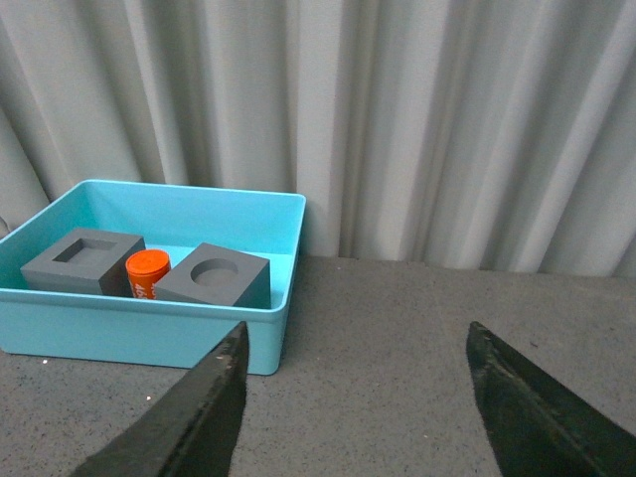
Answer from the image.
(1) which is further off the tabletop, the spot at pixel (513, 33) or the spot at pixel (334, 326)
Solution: It's the spot at pixel (513, 33).
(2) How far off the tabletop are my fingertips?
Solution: The tips are 26.4 centimetres up.
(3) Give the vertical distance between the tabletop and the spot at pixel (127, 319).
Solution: Its height is 7.3 centimetres.
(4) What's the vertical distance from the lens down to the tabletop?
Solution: It's 33.6 centimetres up.
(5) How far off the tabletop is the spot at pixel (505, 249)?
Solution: Its height is 1.8 centimetres.
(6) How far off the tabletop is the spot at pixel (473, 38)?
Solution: It's 30.6 centimetres up.
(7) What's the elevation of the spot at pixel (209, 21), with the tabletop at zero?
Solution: It's 30.9 centimetres up.
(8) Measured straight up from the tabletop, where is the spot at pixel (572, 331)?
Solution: It's 0.0 centimetres up.
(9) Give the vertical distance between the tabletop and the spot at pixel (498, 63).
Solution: Its height is 28.2 centimetres.
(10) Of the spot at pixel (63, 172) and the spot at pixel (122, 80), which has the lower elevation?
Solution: The spot at pixel (63, 172) is lower.
